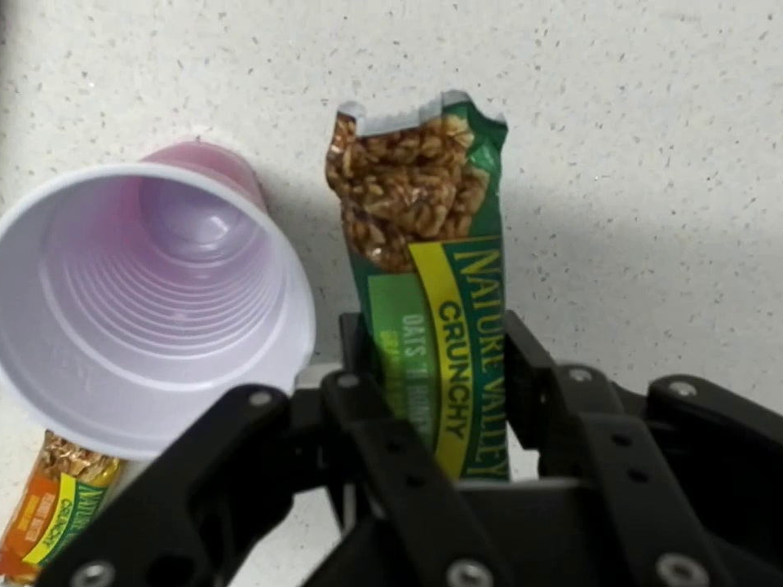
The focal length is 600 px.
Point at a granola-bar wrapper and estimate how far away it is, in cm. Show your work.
Location: (415, 160)
Endpoints: (356, 285), (503, 285)
Size in the image = 503 - 356 = 147 px
Physical size: about 3.5 cm
Depth = focal length * physical size / size in the image = 600 * 3.5 / 147 = 14.3 cm
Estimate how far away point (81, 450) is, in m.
0.295
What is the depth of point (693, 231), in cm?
29.6
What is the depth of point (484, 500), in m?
0.091
